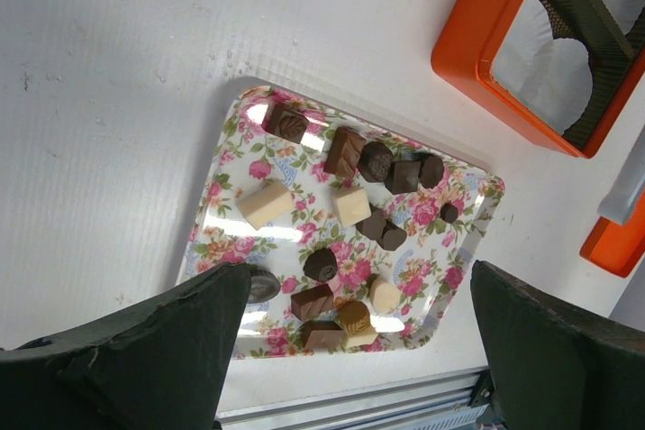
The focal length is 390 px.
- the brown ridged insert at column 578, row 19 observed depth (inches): 14
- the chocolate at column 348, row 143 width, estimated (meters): 0.02
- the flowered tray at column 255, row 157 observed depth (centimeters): 27
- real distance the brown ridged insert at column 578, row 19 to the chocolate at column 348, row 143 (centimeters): 25
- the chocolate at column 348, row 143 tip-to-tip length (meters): 0.04
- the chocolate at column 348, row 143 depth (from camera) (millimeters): 291
